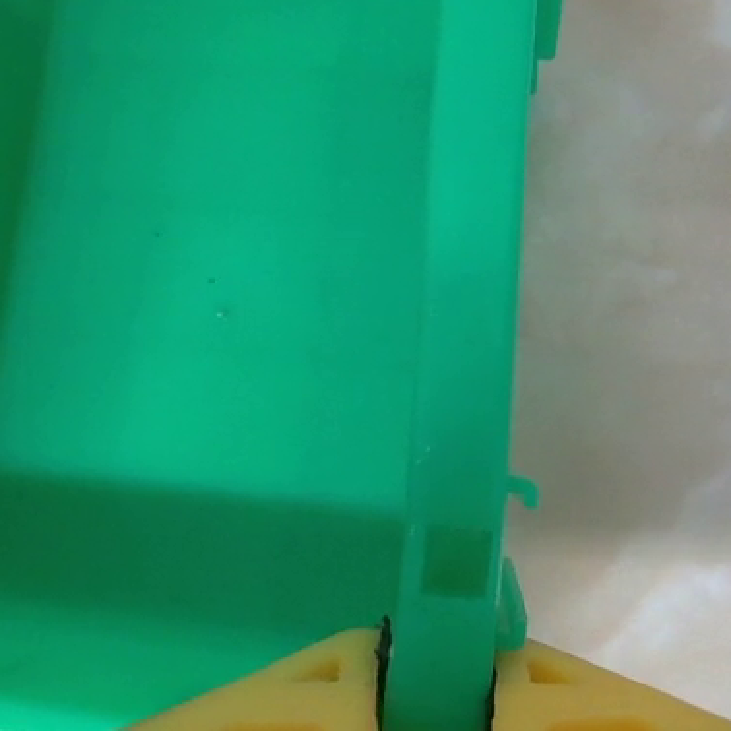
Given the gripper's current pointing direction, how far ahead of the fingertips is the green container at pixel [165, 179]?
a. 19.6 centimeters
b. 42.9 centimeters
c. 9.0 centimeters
c
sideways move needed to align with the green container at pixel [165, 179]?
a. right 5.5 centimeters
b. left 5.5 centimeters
b
